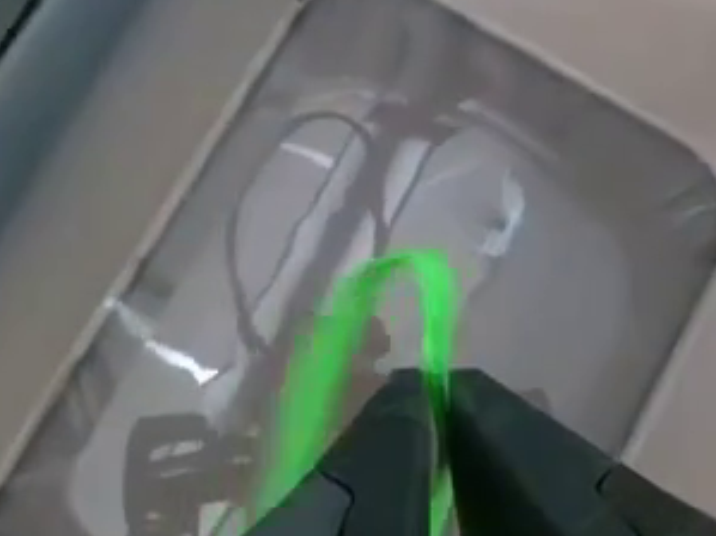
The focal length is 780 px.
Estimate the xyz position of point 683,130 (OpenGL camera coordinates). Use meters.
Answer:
(0.081, 0.034, -0.191)

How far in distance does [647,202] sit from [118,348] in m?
0.130

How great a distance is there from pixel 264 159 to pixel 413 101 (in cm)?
3.9

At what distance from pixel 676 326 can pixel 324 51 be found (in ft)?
0.353

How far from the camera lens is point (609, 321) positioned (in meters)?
0.184

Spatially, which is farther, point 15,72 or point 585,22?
point 585,22

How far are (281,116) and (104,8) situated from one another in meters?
0.048

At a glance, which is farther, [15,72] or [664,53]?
[664,53]

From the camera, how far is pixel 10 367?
0.574ft

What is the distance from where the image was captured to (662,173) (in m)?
0.189

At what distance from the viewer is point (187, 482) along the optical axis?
0.175m

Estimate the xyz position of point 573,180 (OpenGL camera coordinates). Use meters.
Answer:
(0.052, 0.021, -0.188)

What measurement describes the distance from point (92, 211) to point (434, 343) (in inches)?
3.35

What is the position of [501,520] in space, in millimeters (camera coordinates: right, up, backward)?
(14, -25, -79)

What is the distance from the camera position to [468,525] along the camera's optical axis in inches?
3.67

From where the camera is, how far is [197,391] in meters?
0.177

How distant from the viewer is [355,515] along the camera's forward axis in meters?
0.065

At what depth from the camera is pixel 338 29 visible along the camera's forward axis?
18.9 centimetres

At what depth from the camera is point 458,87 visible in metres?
0.189
